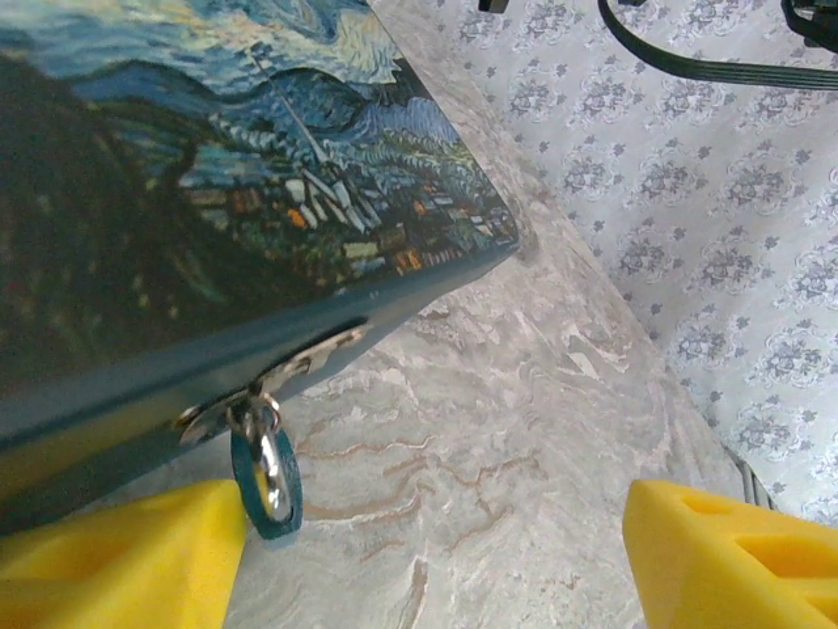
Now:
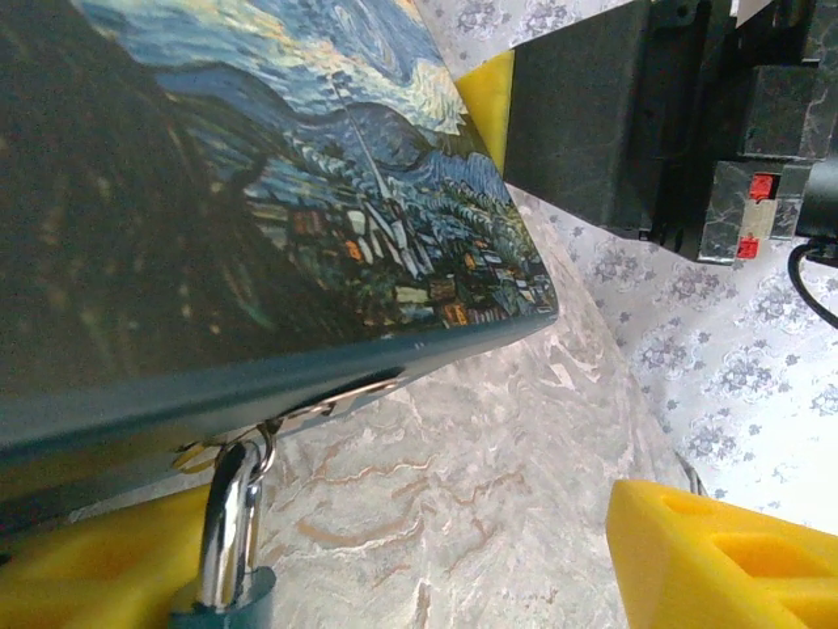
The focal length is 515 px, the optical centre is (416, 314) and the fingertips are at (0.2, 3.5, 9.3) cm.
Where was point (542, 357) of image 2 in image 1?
[559, 345]
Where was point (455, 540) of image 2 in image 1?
[456, 519]
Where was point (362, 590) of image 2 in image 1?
[348, 562]
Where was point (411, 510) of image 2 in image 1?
[406, 488]
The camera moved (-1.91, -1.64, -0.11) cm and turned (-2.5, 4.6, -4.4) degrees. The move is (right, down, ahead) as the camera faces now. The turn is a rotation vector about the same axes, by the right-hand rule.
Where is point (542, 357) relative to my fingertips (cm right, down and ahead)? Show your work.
Match in image 1: (559, 345)
Lens distortion: small
Corrected for the turn = (559, 345) rotated by (2.5, -4.6, 4.4) degrees = (513, 331)
Parallax in x = 513 - 542 = -29 px
Pixels from centre = 513 - 416 = 97 px
Depth = (focal length · move right - pixels from centre · move ahead) / parallax = (515 · (-1.91) - 97 · (-0.11)) / (-29) = (-983.65 - (-10.67)) / (-29) = -972.98 / (-29) = 33.6 cm
Right of the camera = (x - centre x) · depth / focal length = (542 - 416) · 33.6 / 515 = 8.2 cm
Down from the camera = (y - centre y) · depth / focal length = (357 - 314) · 33.6 / 515 = 2.8 cm
Offset = (right, down, depth) - fingertips = (8.2, 2.8, 33.6) - (0.2, 3.5, 9.3) = (8.0, -0.7, 24.3) cm
Would closing now pinch that exact spot? no
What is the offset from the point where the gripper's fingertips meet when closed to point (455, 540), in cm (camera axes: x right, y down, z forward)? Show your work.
Match in image 1: (456, 519)
Lens distortion: small
Corrected for the turn = (456, 519) rotated by (2.5, -4.6, 4.4) degrees = (400, 494)
Parallax in x = 400 - 455 = -55 px
Pixels from centre = 400 - 416 = -16 px
Depth = (focal length · move right - pixels from centre · move ahead) / parallax = (515 · (-1.91) - (-16) · (-0.11)) / (-55) = (-983.65 - 1.76) / (-55) = -985.41 / (-55) = 17.9 cm
Right of the camera = (x - centre x) · depth / focal length = (455 - 416) · 17.9 / 515 = 1.4 cm
Down from the camera = (y - centre y) · depth / focal length = (540 - 314) · 17.9 / 515 = 7.9 cm
Offset = (right, down, depth) - fingertips = (1.4, 7.9, 17.9) - (0.2, 3.5, 9.3) = (1.2, 4.4, 8.6) cm
Would closing now pinch that exact spot? no
